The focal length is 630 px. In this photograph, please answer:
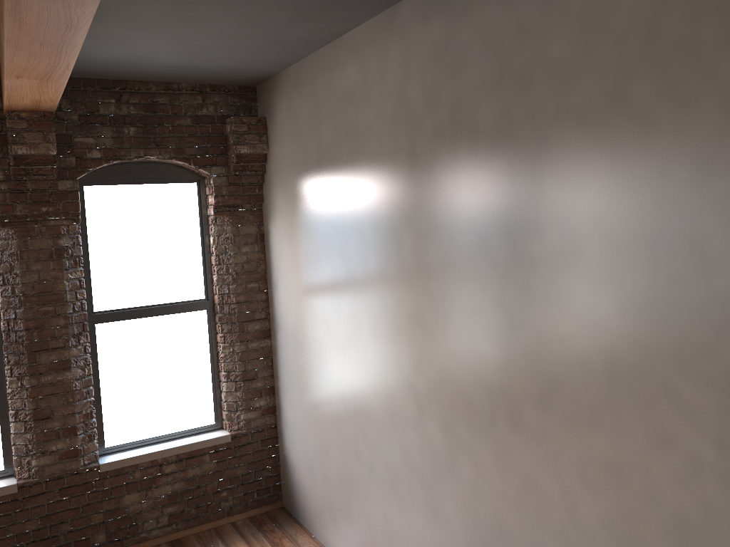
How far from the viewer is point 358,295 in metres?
3.76

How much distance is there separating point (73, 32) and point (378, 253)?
184 centimetres

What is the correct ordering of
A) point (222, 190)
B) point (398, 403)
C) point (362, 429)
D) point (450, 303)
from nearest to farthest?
point (450, 303) → point (398, 403) → point (362, 429) → point (222, 190)

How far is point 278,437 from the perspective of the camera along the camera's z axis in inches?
202

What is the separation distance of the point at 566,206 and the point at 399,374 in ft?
4.92

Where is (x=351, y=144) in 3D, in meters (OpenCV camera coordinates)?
(-0.08, -0.59, 3.71)

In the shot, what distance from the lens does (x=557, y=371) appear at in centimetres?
243

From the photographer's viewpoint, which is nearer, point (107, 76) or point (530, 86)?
point (530, 86)

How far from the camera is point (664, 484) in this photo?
6.76 feet

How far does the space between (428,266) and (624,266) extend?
114 centimetres

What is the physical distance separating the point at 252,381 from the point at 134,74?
2.45 meters

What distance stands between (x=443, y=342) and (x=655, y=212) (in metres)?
1.31

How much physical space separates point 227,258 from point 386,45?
232 centimetres

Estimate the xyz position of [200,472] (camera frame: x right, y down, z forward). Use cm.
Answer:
(-125, 174, 482)

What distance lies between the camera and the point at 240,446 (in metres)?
4.97

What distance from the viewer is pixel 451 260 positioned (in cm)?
296

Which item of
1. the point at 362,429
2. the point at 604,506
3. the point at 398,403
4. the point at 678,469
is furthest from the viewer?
the point at 362,429

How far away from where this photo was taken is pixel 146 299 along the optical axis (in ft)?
15.7

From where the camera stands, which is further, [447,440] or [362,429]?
[362,429]

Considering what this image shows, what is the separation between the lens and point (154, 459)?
465 centimetres

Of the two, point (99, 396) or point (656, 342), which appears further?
point (99, 396)

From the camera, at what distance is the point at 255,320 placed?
503 cm

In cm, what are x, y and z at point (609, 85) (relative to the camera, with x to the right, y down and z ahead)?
(82, -53, 213)
